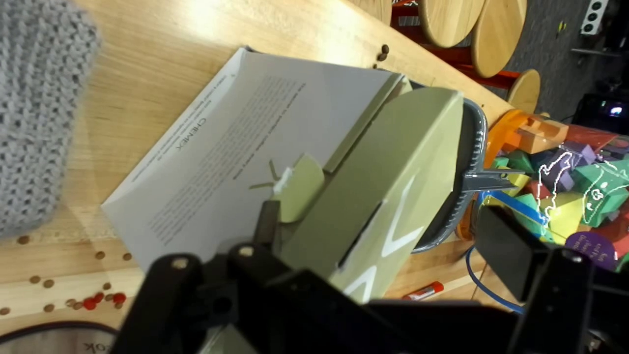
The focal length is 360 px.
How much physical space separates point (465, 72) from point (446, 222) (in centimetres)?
101.1

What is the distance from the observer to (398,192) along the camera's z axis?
0.511 ft

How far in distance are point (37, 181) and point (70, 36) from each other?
0.079 metres

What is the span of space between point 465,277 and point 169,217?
2.746 feet

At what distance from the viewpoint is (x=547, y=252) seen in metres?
0.124

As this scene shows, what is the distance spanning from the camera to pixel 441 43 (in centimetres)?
103.3

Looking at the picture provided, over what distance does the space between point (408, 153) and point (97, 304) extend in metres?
0.262

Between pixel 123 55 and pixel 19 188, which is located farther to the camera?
pixel 123 55

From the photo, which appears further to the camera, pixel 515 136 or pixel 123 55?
pixel 515 136

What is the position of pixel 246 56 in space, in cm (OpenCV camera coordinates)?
(-5.3, -9.3, 27.9)

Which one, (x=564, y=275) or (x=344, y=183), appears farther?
(x=344, y=183)

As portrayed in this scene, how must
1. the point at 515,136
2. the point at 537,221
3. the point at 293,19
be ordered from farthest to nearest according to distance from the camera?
the point at 515,136, the point at 537,221, the point at 293,19

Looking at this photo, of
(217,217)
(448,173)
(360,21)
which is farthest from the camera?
(360,21)

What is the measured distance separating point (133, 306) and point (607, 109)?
5.936 m

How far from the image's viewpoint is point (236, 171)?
0.660ft

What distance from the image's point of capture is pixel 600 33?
4278 mm

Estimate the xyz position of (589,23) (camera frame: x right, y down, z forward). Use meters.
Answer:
(3.037, -1.697, 3.987)

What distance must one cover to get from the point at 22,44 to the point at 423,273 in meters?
0.676

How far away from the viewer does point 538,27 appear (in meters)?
3.224

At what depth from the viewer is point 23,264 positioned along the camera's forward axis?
23.3cm

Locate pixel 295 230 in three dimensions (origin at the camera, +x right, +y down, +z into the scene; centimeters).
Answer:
(-0.9, 2.3, 15.7)

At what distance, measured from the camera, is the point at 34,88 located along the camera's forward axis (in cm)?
17.9

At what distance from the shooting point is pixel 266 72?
248 mm
